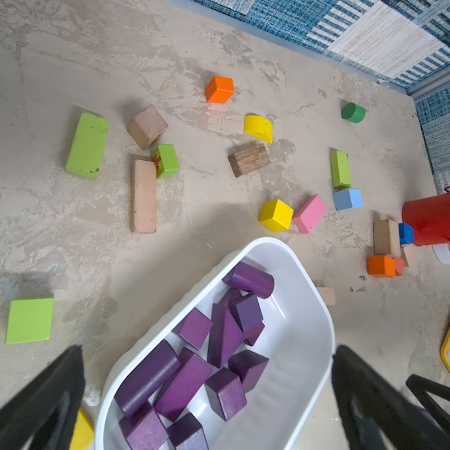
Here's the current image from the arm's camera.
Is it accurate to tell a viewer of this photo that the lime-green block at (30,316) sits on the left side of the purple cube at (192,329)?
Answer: Yes
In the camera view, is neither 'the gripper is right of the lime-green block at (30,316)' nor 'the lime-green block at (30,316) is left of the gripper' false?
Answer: Yes
